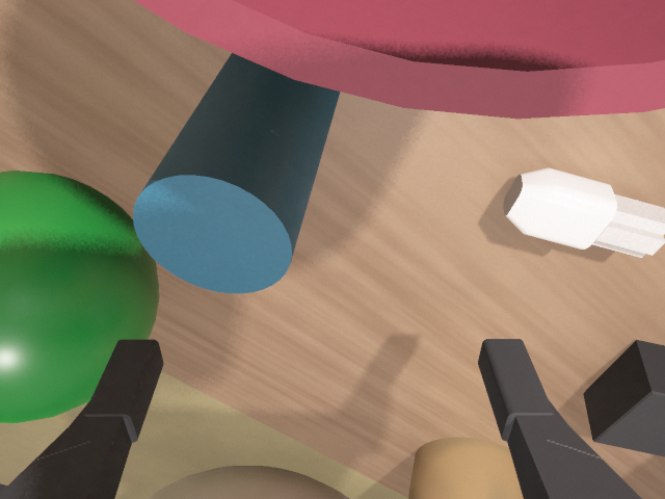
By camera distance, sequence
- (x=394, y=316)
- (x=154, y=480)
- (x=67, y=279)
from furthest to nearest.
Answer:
(x=154, y=480) → (x=394, y=316) → (x=67, y=279)

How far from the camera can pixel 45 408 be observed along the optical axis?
12.7 cm

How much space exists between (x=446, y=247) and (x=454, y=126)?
0.133 feet

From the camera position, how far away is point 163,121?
0.449 feet

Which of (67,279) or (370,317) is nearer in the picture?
(67,279)

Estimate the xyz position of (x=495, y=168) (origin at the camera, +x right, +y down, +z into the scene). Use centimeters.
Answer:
(4.1, -2.0, 13.2)

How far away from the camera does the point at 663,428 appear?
16.7 centimetres

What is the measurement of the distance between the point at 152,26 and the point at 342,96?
4.6 centimetres

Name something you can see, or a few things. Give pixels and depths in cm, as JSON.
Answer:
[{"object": "cylinder", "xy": [237, 180], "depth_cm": 7.3}, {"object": "ball", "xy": [65, 291], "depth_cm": 11.9}, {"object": "plug", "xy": [583, 213], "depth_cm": 12.3}]

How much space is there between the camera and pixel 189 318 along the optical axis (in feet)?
0.654

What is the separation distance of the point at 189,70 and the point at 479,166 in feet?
0.245

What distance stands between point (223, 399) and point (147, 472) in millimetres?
128

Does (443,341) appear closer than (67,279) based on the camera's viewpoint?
No

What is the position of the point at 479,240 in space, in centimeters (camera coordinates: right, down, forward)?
(4.2, -0.3, 14.9)

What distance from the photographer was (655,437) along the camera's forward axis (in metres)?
0.171

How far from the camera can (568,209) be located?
0.402ft

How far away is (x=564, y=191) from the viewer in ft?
0.398

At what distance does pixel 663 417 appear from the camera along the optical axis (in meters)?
0.163
